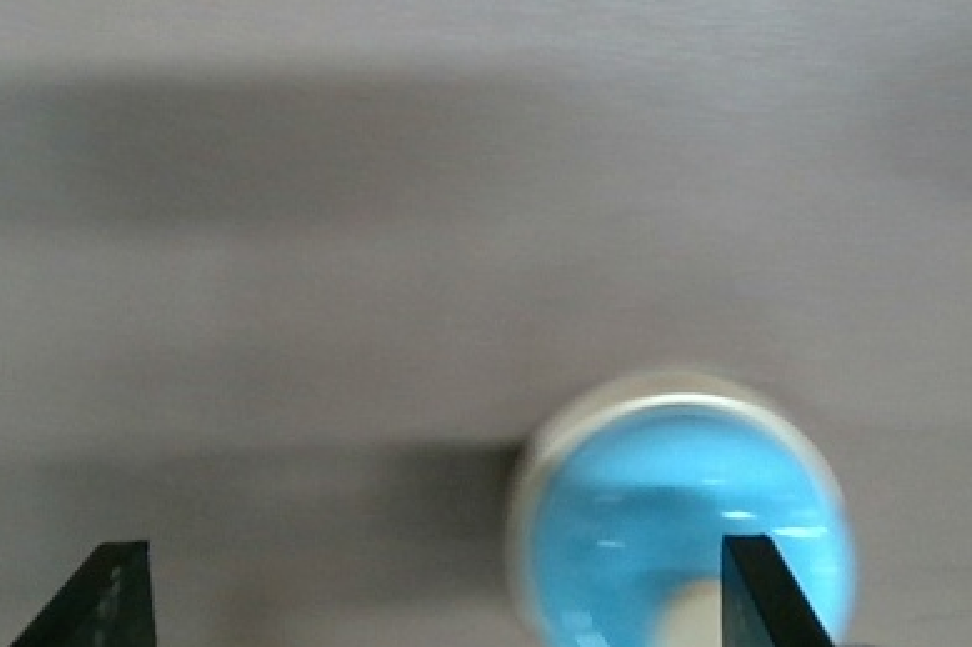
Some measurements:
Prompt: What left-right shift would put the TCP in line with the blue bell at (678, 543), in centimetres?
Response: right by 4.1

